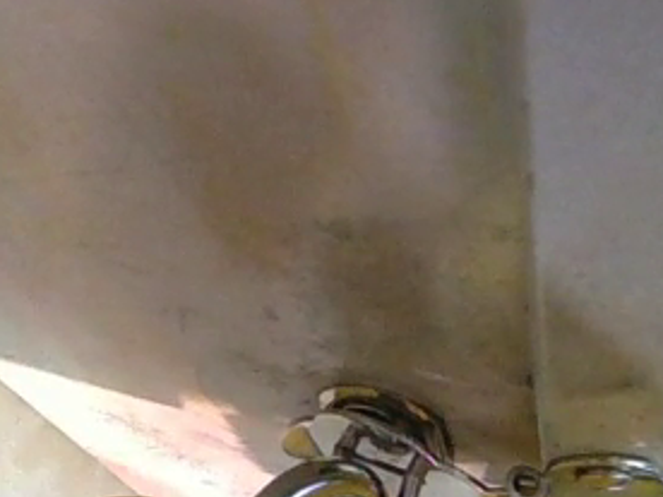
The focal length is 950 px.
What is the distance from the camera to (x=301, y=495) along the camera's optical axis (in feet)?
0.319

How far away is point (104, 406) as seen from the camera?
0.414ft

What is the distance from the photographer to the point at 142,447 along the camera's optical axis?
138mm

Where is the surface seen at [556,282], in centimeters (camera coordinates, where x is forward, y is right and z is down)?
(7.7, 1.8, 0.3)

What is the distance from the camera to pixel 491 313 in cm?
8.3

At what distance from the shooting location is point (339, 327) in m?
0.092

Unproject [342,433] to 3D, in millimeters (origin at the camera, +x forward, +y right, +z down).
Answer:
(102, 1, 20)

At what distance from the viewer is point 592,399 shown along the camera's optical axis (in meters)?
0.090

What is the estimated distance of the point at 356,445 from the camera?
10.2 cm

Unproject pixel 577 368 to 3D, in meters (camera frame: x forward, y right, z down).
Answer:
(0.087, 0.022, 0.011)

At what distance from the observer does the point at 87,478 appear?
0.148 metres

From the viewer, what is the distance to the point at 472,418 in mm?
100
